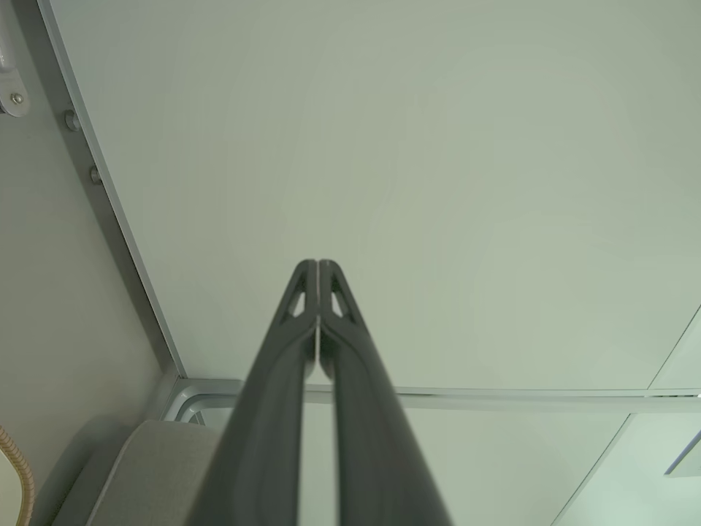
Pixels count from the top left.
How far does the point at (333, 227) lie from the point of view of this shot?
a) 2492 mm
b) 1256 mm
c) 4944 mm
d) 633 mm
d
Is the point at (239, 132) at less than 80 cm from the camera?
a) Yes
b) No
a
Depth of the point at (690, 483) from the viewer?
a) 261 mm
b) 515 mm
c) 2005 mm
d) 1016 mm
d
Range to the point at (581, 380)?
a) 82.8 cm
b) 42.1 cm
a
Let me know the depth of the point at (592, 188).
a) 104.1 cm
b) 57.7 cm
b
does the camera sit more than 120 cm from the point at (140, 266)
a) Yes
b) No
b
